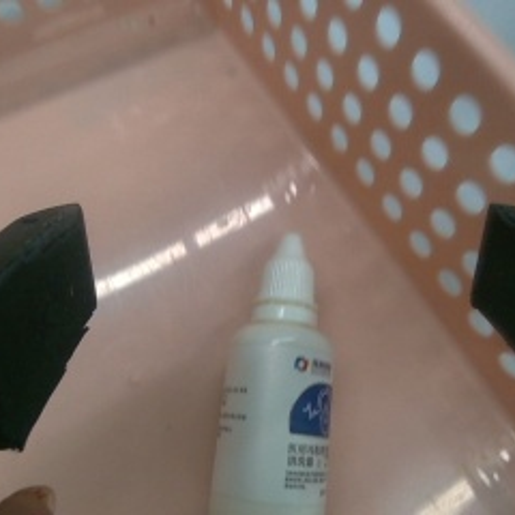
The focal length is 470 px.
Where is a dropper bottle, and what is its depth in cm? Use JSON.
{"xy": [284, 395], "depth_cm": 12.2}
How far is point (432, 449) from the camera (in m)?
0.148
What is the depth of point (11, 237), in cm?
7.9
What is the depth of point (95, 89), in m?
0.180
